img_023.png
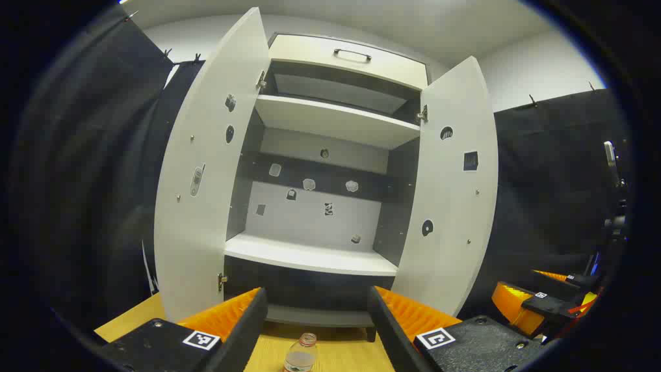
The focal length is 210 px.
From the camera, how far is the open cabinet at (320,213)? 77.7 centimeters.
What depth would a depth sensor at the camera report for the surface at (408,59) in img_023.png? 55.1 centimeters.
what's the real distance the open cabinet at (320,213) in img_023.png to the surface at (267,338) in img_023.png 54.6 centimeters.
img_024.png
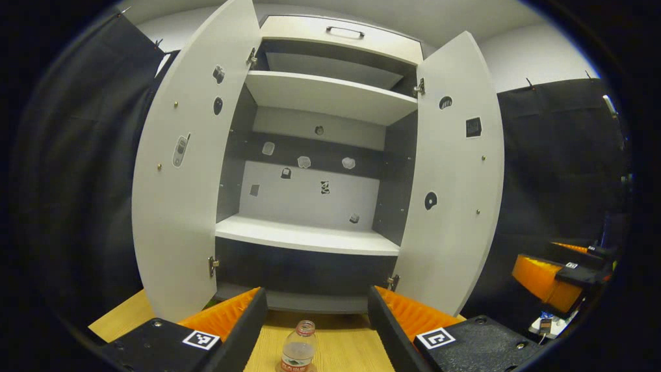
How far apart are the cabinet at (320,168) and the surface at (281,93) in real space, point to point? 32.8 centimeters.
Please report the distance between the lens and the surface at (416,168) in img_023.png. 57.1 centimeters.
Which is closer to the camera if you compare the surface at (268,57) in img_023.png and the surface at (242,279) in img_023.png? The surface at (268,57) in img_023.png.
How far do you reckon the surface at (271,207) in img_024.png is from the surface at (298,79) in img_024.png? 49.9 centimeters.
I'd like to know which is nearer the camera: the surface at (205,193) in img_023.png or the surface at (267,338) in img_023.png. The surface at (205,193) in img_023.png.
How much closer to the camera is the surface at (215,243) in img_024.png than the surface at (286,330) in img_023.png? 9.5 centimeters.
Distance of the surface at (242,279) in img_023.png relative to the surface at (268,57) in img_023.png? 82.3 centimeters.
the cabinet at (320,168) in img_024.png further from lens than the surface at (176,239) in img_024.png Yes.
